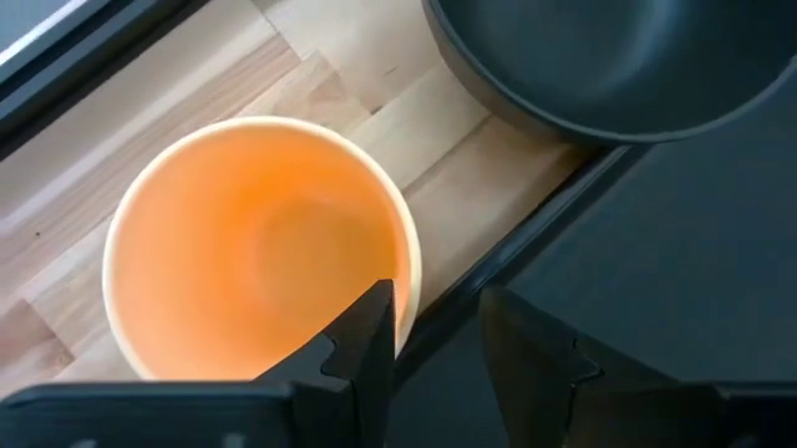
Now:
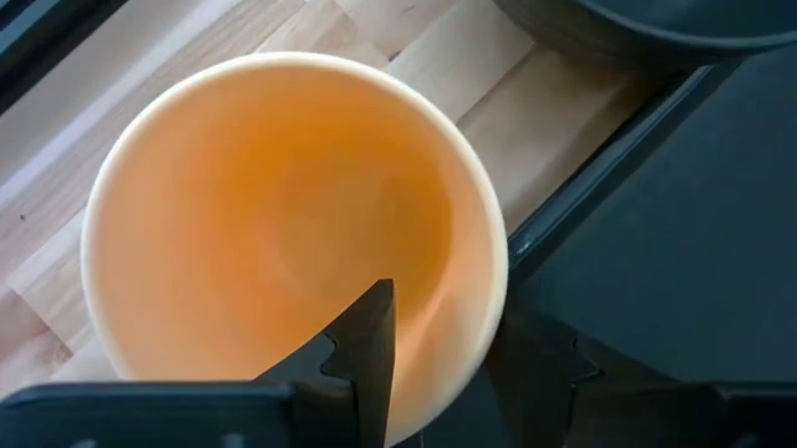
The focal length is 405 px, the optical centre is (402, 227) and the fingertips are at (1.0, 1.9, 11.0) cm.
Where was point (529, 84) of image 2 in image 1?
[491, 140]
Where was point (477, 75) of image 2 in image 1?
[445, 131]
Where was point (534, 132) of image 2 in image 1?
[494, 181]
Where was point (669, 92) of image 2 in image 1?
[600, 159]
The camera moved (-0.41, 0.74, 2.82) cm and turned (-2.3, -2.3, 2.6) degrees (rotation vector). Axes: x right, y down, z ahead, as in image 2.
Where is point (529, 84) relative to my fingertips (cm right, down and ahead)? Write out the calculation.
In image 1: (491, 140)
Lens distortion: small
Without the rotation = (491, 140) rotated by (2.3, 2.3, -2.6) degrees = (505, 117)
Shift in y = 117 - 84 = 33 px
Pixels from centre = 117 - 227 = -110 px
Depth = (focal length · move down - pixels from centre · move ahead) / shift = (405 · 0.74 - (-110) · 2.82) / 33 = (299.7 - (-310.2)) / 33 = 609.9 / 33 = 18.5 cm
Right of the camera = (x - centre x) · depth / focal length = (529 - 402) · 18.5 / 405 = 5.8 cm
Down from the camera = (y - centre y) · depth / focal length = (84 - 227) · 18.5 / 405 = -6.5 cm
From the fingertips = (right, down, depth) - fingertips = (5.8, -6.5, 18.5) - (1.0, 1.9, 11.0) = (4.8, -8.4, 7.5) cm
Is that point where the fingertips would close? no
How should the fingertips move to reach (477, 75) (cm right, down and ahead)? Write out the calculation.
In image 1: (445, 131)
Lens distortion: small
Without the rotation = (445, 131) rotated by (2.3, 2.3, -2.6) degrees = (457, 111)
Shift in y = 111 - 75 = 36 px
Pixels from centre = 111 - 227 = -116 px
Depth = (focal length · move down - pixels from centre · move ahead) / shift = (405 · 0.74 - (-116) · 2.82) / 36 = (299.7 - (-327.12)) / 36 = 626.82 / 36 = 17.4 cm
Right of the camera = (x - centre x) · depth / focal length = (477 - 402) · 17.4 / 405 = 3.2 cm
Down from the camera = (y - centre y) · depth / focal length = (75 - 227) · 17.4 / 405 = -6.5 cm
From the fingertips = (right, down, depth) - fingertips = (3.2, -6.5, 17.4) - (1.0, 1.9, 11.0) = (2.2, -8.4, 6.4) cm
Is that point where the fingertips would close? no
